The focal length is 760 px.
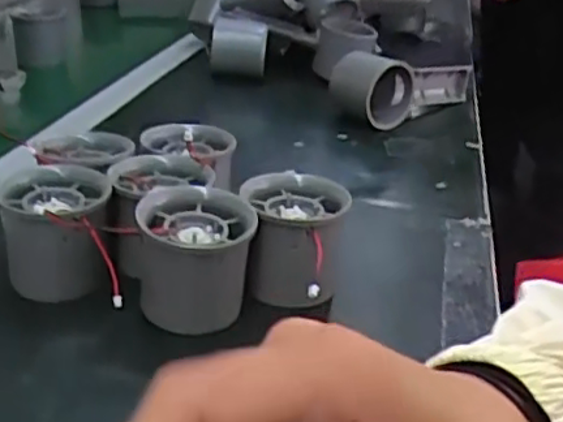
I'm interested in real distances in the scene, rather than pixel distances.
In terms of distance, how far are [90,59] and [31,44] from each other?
0.13 metres

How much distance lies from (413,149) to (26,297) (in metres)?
0.35

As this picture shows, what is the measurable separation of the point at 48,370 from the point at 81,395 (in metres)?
0.02

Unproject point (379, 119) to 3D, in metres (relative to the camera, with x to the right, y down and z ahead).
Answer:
(0.084, -0.078, 0.653)

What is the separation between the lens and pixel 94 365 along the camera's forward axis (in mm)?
332

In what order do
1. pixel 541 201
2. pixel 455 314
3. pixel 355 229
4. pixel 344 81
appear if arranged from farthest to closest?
pixel 541 201 → pixel 344 81 → pixel 355 229 → pixel 455 314

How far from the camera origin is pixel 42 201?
386 millimetres

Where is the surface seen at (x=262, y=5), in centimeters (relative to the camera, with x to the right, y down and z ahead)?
(-1.9, -21.0, 77.8)

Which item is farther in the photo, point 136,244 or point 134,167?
point 134,167

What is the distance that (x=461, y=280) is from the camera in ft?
1.40

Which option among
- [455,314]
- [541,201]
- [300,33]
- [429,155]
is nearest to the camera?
[455,314]

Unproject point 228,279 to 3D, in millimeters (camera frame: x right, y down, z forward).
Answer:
(-25, 33, 362)

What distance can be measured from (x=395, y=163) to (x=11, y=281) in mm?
314

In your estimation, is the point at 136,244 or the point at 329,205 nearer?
the point at 136,244

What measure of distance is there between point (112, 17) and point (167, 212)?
780mm

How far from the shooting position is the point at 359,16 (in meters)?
0.77

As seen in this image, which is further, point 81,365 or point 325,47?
point 325,47

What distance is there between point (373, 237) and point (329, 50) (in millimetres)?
303

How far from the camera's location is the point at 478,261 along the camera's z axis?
447mm

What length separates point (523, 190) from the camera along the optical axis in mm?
970

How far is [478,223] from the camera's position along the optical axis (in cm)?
49.1

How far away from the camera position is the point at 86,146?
1.435 ft

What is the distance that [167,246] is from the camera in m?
0.34
